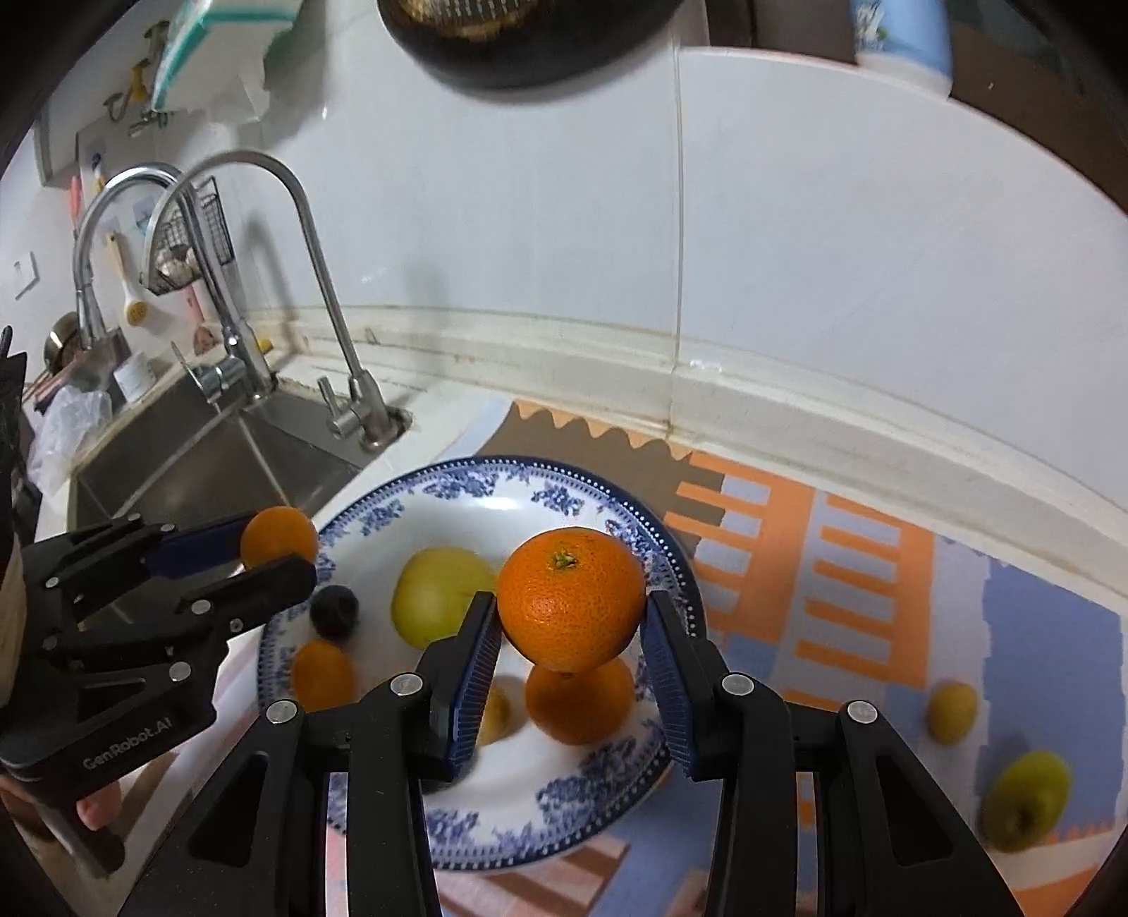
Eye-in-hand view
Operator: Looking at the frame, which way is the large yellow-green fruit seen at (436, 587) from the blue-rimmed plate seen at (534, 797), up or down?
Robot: up
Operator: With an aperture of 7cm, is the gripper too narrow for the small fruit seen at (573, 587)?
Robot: no
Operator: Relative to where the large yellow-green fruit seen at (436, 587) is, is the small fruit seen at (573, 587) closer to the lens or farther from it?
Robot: closer
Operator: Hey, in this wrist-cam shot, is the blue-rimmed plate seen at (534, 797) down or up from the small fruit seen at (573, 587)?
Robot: down
